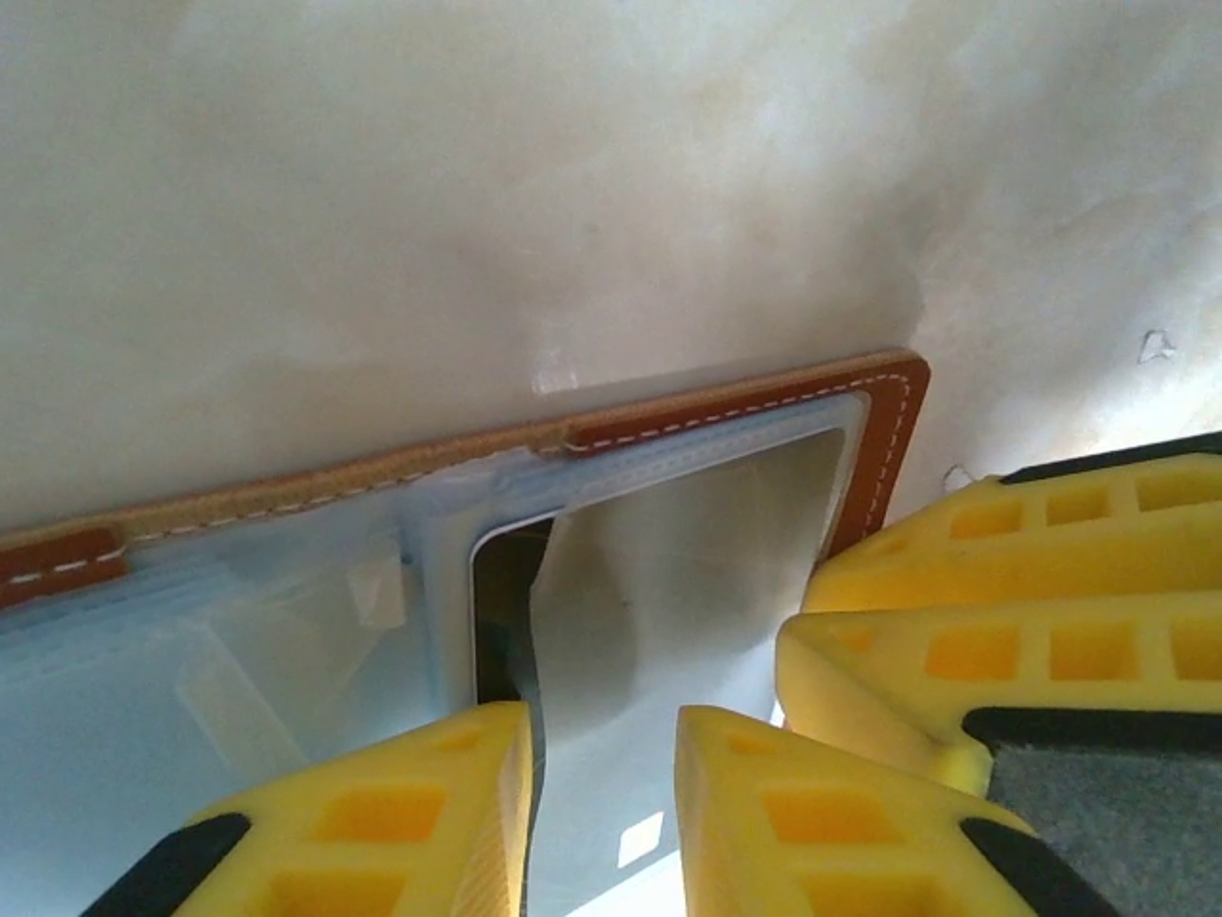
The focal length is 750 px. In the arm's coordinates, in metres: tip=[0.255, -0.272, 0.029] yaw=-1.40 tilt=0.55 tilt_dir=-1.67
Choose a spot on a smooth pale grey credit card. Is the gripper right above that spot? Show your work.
Smooth pale grey credit card: at (669, 574)
Spot straight below the gripper: (581, 705)
Offset right in the picture ≈ 0.014 m
Offset up in the picture ≈ 0.016 m
Picture right, in the arm's axes = (cos(yaw), sin(yaw)) = (cos(-1.40), sin(-1.40)) = (0.170, -0.985)
Picture up, in the arm's axes = (-sin(yaw), cos(yaw)) = (0.985, 0.170)
Move = offset right · picture right + offset up · picture up = 0.014 · (0.170, -0.985) + 0.016 · (0.985, 0.170) = (0.018, -0.011) m
New position = tip + move = (0.255, -0.272) + (0.018, -0.011) = (0.273, -0.283) m
Distance to move = √(0.018² + (-0.011)²) = 0.021 m
Lined up (within 0.02 m)? 0.021 ≥ 0.02, so no
